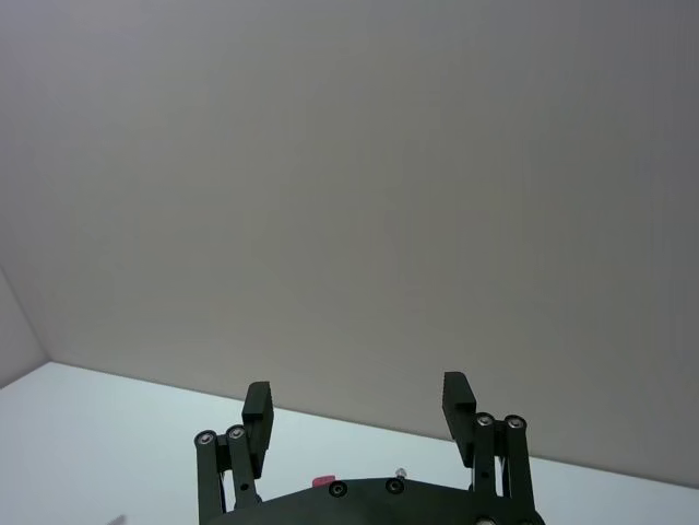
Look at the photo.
hey which is further back, the surface at [671, 231] or the surface at [292, 168]
(A) the surface at [292, 168] (B) the surface at [671, 231]

(A)

Give the 3D distance separating the surface at [292, 168] and the surface at [298, 454].
(A) 0.171 metres (B) 0.468 metres (C) 0.104 metres (D) 0.283 metres

(D)

So how far is the surface at [16, 233] from the surface at [132, 485]?
(A) 0.443 metres (B) 0.958 metres

(A)

Tell me which of the surface at [298, 454] and the surface at [249, 94] is more distant from the lens.
(A) the surface at [298, 454] (B) the surface at [249, 94]

(A)

How far into the scene is the surface at [226, 422], counting from the camera?
(A) 0.104 metres (B) 1.099 metres (C) 0.228 metres (D) 0.500 metres

(D)

